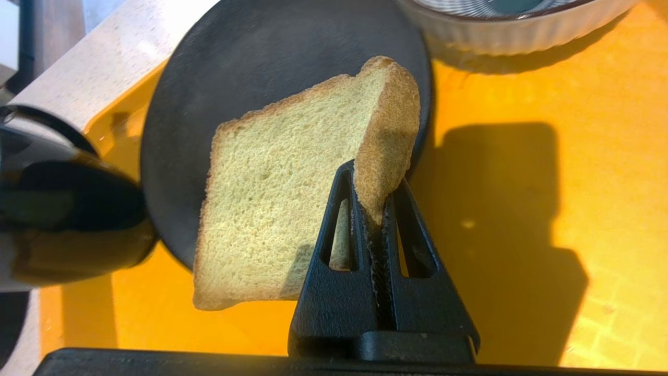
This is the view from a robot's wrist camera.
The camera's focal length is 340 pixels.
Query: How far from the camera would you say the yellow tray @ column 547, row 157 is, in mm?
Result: 156 millimetres
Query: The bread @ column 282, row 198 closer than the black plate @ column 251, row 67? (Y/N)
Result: Y
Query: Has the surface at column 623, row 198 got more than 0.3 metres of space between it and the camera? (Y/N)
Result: N
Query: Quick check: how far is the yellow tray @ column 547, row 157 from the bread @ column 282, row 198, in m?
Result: 0.126 metres
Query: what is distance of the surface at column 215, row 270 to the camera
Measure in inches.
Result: 6.8 inches
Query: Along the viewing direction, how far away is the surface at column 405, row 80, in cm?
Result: 13.3 centimetres
